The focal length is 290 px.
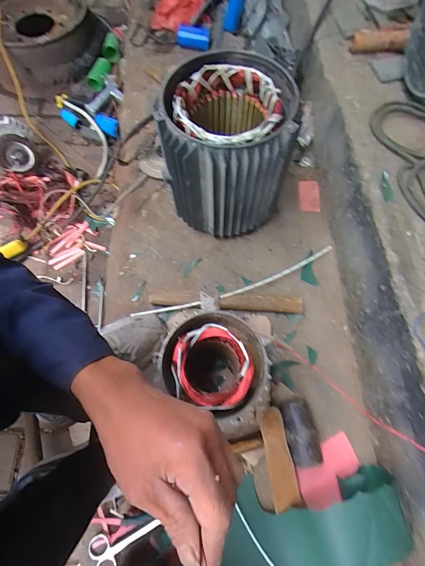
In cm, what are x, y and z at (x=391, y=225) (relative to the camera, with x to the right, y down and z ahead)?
(31.4, -10.1, 49.9)

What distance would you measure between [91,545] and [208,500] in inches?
17.28

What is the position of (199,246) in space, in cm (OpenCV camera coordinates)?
(-3.2, -8.6, 67.7)

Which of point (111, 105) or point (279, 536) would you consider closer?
point (279, 536)

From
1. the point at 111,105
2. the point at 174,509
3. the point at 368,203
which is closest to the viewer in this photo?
the point at 174,509

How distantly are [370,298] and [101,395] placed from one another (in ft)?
1.604

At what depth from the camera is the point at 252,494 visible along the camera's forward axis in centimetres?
49.0

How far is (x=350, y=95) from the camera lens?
2.067 ft

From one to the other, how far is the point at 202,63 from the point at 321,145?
36.9 centimetres

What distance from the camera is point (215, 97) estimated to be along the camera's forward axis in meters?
0.555

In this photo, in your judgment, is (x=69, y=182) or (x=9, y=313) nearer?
(x=9, y=313)

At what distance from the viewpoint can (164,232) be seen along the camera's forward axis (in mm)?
691

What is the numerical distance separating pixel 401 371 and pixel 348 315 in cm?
16.5

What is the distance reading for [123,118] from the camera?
3.022 feet

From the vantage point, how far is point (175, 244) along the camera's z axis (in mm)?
679

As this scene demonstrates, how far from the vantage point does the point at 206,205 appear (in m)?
0.572

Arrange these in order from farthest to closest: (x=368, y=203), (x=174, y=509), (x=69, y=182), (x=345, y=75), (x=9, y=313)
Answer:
(x=69, y=182) → (x=345, y=75) → (x=368, y=203) → (x=9, y=313) → (x=174, y=509)

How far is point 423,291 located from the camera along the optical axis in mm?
454

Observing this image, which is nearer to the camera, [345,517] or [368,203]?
[345,517]

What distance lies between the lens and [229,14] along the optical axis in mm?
842

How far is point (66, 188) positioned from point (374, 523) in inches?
40.76

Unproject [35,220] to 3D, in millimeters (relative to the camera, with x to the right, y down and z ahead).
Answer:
(-529, -186, 850)

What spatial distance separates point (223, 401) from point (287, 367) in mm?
224
